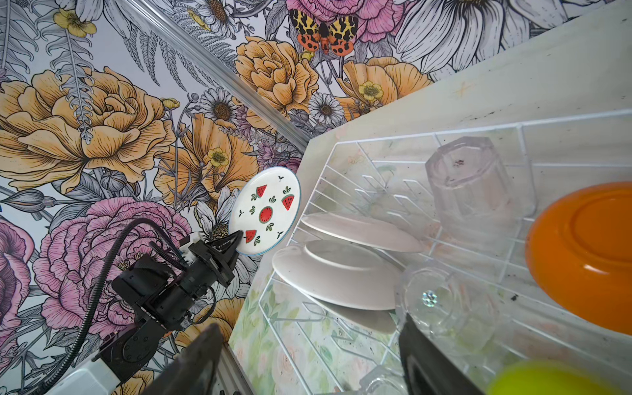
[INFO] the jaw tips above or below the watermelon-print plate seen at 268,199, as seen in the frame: below
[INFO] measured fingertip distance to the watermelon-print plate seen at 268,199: 44.8 cm
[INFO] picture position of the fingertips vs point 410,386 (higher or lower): higher
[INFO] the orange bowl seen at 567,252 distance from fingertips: 22.1 cm
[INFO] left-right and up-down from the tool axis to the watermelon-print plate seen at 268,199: left 9.2 cm, down 13.1 cm
